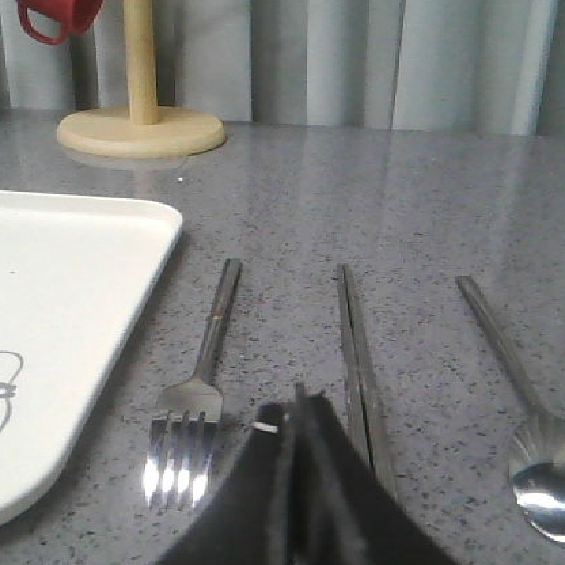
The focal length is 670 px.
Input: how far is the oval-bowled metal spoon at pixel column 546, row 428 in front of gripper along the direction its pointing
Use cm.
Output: 11.8
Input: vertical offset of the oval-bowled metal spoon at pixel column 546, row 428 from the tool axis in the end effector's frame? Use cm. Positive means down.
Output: 7.3
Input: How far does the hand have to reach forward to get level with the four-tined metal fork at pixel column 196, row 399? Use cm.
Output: 11.1
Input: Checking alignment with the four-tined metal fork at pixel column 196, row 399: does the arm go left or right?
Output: left
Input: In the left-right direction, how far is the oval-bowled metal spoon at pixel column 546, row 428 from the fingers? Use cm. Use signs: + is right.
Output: 9.4
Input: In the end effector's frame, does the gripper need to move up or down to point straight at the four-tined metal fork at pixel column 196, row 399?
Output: down
